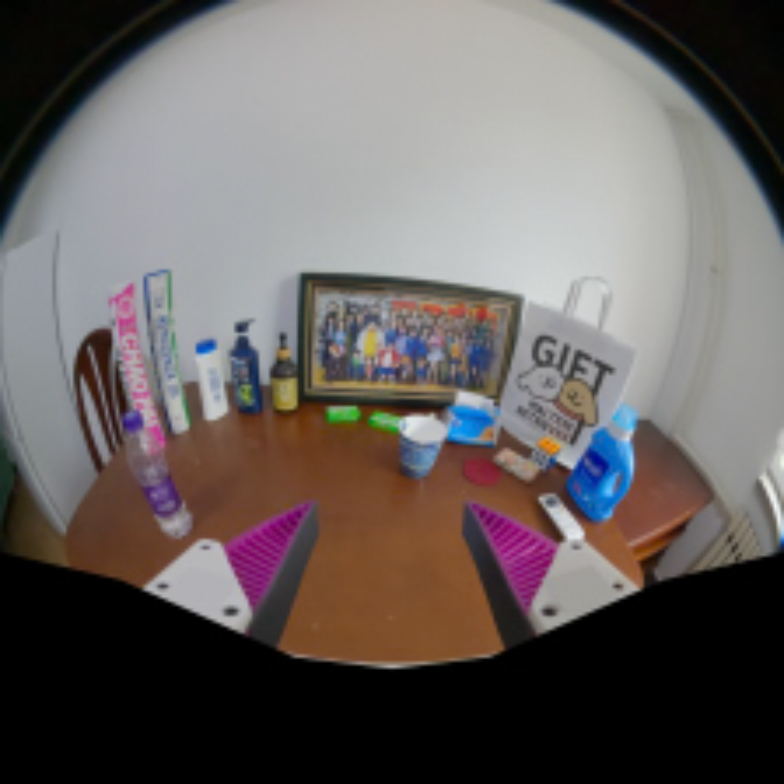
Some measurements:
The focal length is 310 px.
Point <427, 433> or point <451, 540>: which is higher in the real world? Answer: It's point <427, 433>.
